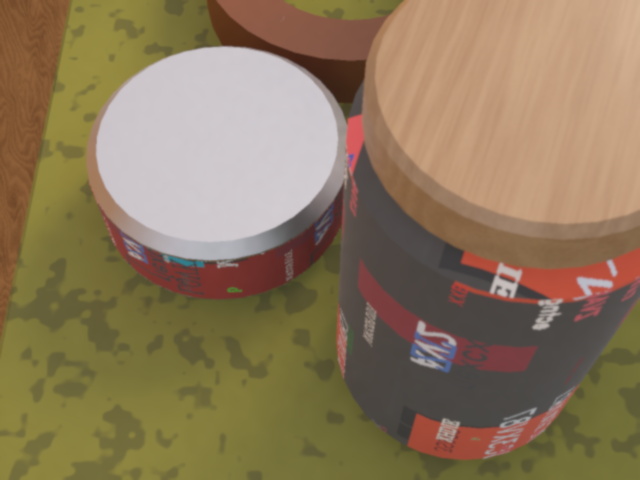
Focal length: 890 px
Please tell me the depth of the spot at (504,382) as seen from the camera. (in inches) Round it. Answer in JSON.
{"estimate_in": 8}

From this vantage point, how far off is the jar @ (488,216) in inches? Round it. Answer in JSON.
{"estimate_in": 6}

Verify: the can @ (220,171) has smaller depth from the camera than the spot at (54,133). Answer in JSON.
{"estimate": true}

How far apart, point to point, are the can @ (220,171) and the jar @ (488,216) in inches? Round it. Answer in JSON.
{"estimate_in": 5}

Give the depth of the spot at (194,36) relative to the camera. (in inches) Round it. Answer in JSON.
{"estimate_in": 14}

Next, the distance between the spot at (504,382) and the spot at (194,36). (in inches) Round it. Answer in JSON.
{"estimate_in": 8}

